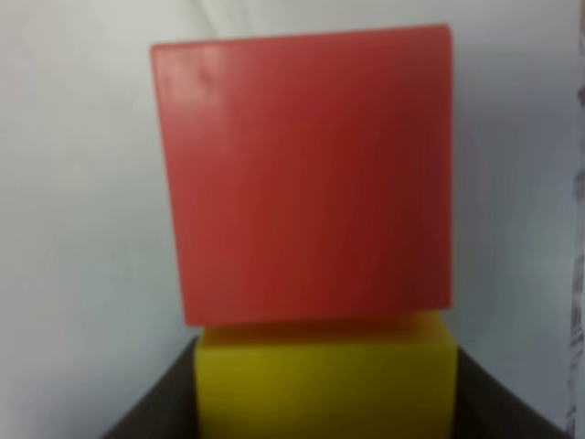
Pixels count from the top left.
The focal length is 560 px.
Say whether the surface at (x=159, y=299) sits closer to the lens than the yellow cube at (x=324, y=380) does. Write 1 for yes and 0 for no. 0
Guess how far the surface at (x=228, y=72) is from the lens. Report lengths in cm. 7.5 cm or so.
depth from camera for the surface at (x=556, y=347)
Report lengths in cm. Maybe 12.6 cm.
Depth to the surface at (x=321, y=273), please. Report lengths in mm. I'd say 82 mm.
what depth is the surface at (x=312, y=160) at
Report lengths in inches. Looks like 3.1 in.
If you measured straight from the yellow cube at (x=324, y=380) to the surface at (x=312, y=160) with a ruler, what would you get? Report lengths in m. Roughly 0.037 m.
